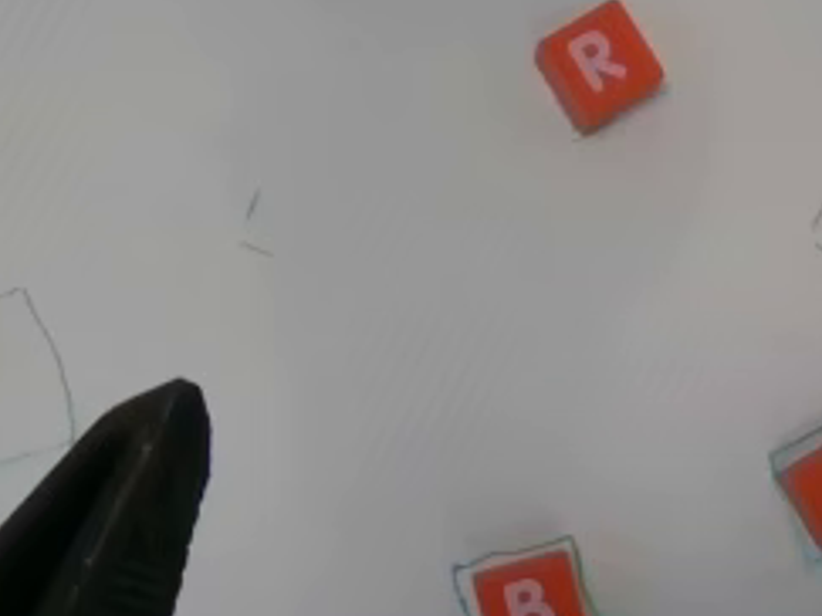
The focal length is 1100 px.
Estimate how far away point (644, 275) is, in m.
0.354
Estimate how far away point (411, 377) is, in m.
0.344
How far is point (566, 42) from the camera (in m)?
0.335
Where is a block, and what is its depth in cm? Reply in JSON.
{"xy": [600, 69], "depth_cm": 33.7}
